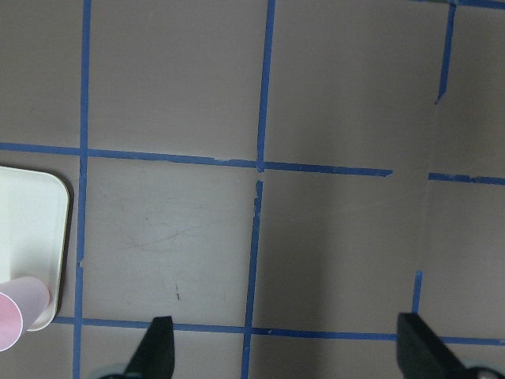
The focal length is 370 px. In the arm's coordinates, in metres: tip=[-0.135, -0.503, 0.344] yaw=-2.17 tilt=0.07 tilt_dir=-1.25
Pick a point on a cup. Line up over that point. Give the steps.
Cup: pixel (25, 296)
Spot straight below the gripper: (254, 218)
Gap right in the image ≈ -0.291 m
Gap up in the image ≈ -0.083 m
Image right, in the arm's axes = (cos(yaw), sin(yaw)) = (cos(-2.17), sin(-2.17)) = (-0.564, -0.826)
Image up, in the arm's axes = (-sin(yaw), cos(yaw)) = (0.826, -0.564)
Move = gap right * image right + gap up * image up = -0.291 * (-0.564, -0.826) + (-0.083) * (0.826, -0.564) = (0.096, 0.287) m
New position = tip + move = (-0.135, -0.503) + (0.096, 0.287) = (-0.039, -0.216) m
Length of the move = sqrt(0.096^2 + 0.287^2) = 0.303 m
Lined up already (within 0.02 m)? 0.303 >= 0.02, so no
